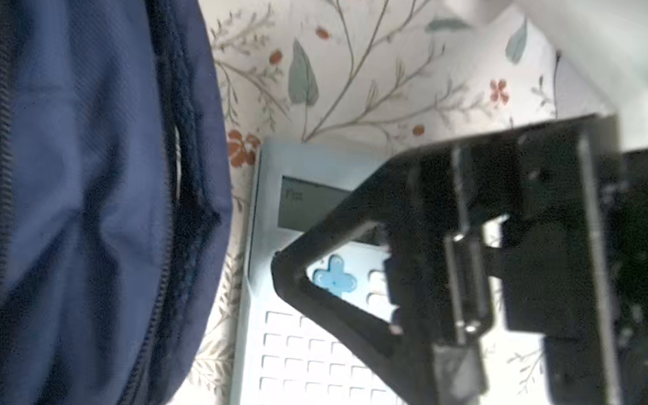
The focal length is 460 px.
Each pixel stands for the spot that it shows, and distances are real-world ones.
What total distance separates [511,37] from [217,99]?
0.228 metres

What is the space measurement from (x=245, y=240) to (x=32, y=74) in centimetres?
13.0

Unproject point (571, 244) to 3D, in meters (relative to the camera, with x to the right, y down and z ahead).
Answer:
(0.052, 0.010, 0.123)

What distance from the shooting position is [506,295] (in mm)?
131

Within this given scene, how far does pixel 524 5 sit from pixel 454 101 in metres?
0.134

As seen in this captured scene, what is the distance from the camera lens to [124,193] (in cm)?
10.3

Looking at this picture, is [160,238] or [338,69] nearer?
[160,238]

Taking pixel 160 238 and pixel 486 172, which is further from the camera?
pixel 486 172

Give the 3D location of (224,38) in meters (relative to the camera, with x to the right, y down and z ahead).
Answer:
(-0.050, -0.075, 0.229)

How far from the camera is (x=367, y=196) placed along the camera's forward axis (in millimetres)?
139

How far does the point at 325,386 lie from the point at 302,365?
1.4 cm

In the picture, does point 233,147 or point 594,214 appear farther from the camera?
point 233,147

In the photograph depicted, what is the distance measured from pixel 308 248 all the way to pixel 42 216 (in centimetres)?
9.2

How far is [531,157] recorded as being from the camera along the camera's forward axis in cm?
12.6

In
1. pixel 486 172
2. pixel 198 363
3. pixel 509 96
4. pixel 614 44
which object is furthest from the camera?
pixel 509 96

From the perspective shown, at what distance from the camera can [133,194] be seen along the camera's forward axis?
105mm

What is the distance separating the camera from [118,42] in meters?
0.105

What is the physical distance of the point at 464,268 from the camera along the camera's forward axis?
0.405 feet

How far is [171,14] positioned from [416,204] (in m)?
0.094

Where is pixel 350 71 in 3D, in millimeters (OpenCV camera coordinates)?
(10, -63, 262)

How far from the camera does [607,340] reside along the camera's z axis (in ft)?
0.396

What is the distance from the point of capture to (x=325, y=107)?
0.822 feet

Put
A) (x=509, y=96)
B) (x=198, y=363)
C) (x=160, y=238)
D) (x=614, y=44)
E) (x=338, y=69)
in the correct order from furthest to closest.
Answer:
(x=509, y=96) > (x=338, y=69) > (x=198, y=363) > (x=614, y=44) > (x=160, y=238)
